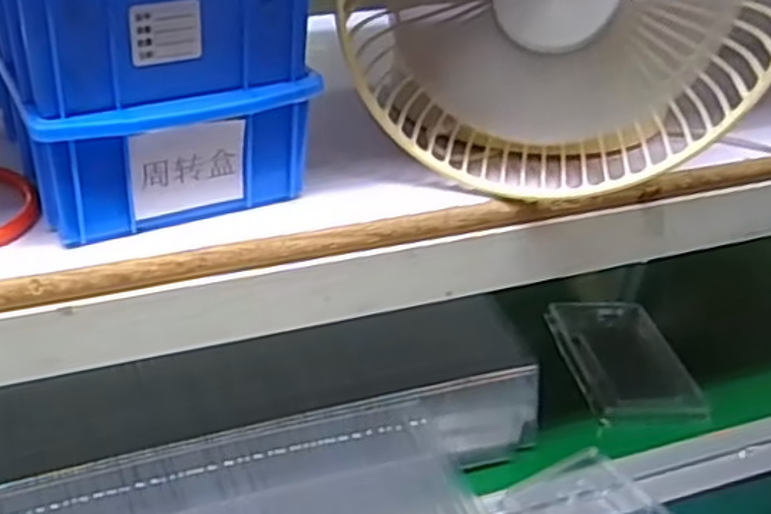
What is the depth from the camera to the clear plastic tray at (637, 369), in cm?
66.1
